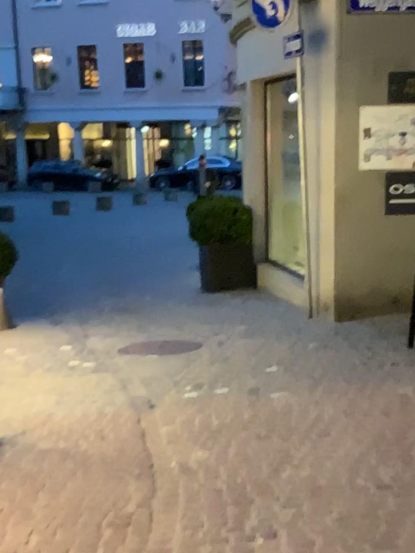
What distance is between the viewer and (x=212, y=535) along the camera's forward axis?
3.63m

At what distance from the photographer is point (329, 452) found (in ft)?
15.0

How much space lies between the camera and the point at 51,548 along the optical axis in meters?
3.54

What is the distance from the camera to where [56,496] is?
4.15 metres
